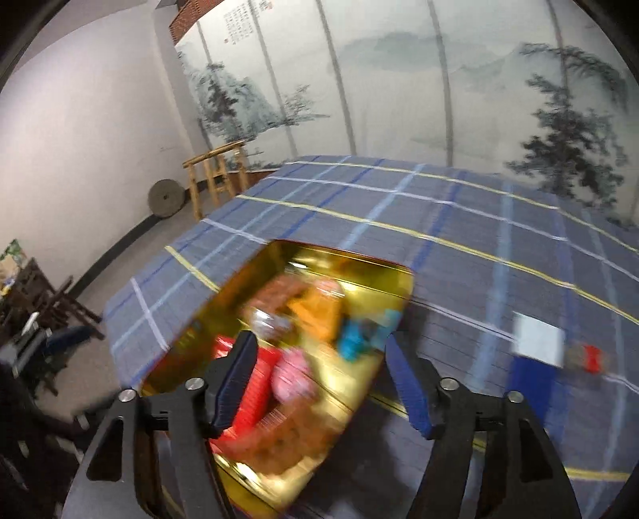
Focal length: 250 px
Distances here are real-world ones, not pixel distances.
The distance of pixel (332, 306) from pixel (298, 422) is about 106 millimeters.
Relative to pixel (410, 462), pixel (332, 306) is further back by 87 millimeters.
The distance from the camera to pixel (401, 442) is 147 millimeters.
